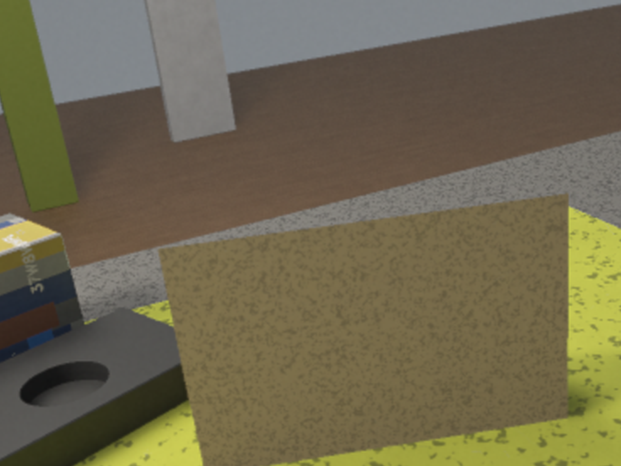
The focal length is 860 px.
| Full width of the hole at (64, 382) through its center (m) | 0.033 |
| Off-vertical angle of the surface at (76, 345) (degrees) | 90 |
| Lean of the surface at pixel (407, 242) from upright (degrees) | 0 |
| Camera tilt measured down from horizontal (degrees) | 20 |
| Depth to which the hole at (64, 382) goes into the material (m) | 0.008 |
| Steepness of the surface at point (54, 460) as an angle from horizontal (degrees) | 90 |
